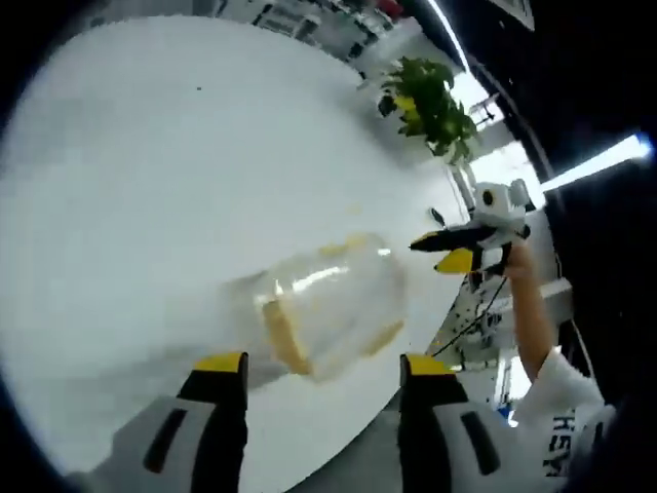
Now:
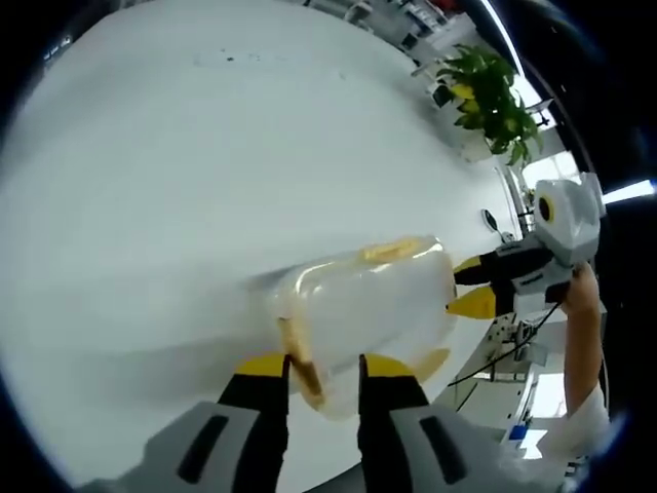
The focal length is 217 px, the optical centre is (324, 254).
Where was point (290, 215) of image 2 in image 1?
[258, 224]
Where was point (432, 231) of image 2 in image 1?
[381, 230]
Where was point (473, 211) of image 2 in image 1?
[421, 209]
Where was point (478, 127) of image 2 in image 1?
[420, 133]
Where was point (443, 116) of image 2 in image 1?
[387, 126]
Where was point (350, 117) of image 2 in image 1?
[302, 135]
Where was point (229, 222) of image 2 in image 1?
[209, 233]
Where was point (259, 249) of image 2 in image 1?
[235, 254]
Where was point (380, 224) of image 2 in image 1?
[333, 227]
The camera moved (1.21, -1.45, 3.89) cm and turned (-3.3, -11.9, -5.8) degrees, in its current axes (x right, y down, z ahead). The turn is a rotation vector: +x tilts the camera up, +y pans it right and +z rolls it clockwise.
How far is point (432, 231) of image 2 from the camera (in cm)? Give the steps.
In image 1: (381, 230)
Lens distortion: too large to triangulate
Estimated depth ≈ 32.8 cm
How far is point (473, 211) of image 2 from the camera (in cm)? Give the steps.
In image 1: (421, 209)
Lens distortion: too large to triangulate
Estimated depth ≈ 47.8 cm
